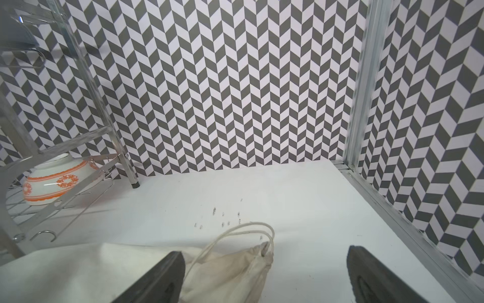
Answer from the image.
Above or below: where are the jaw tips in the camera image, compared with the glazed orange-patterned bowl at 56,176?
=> Below.
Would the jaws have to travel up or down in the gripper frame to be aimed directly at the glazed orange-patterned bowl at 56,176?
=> Down.
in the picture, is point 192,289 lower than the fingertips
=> Yes.
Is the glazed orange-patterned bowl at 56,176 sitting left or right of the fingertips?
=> Left.
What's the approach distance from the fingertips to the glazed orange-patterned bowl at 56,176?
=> About 0.201 meters.
